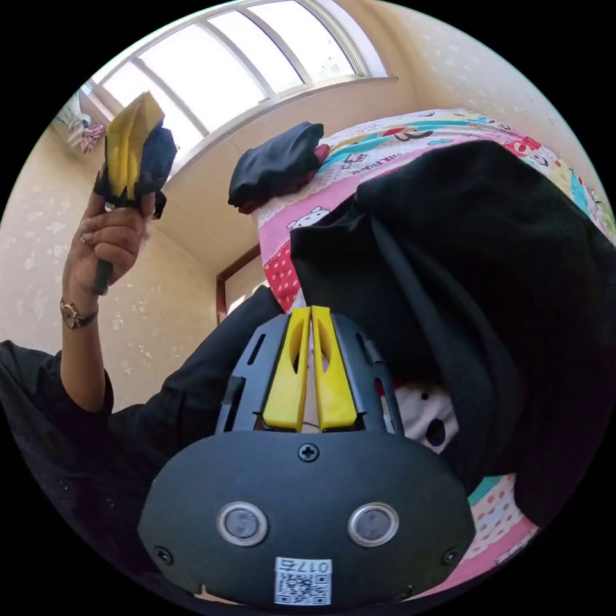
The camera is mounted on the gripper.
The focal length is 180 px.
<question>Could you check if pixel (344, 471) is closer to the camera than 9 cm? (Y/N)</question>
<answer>Y.</answer>
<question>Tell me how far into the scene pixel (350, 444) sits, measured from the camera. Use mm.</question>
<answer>The depth is 45 mm.</answer>
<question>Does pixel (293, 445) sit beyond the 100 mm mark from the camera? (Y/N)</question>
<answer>N.</answer>
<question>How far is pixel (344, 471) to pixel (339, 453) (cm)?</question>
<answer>Just about 0.6 cm.</answer>
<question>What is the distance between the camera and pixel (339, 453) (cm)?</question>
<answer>Estimated at 4.3 cm.</answer>
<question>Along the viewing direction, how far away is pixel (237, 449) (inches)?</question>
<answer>1.7 in, roughly.</answer>
